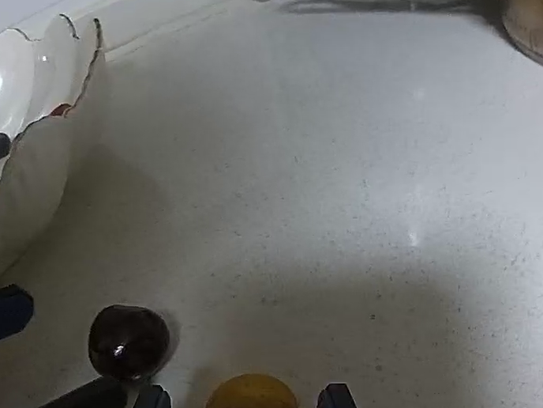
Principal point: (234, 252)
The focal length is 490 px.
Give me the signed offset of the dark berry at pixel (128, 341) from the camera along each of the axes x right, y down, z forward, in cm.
[-3.7, 2.5, 15.6]
